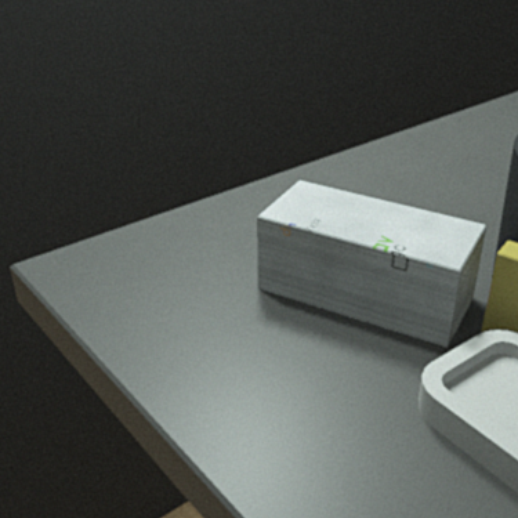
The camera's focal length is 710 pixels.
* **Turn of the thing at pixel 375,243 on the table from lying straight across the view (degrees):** 29 degrees
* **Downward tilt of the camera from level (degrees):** 32 degrees
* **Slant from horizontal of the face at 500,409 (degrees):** 0 degrees
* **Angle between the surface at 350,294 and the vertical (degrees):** 0 degrees
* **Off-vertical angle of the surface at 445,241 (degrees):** 90 degrees
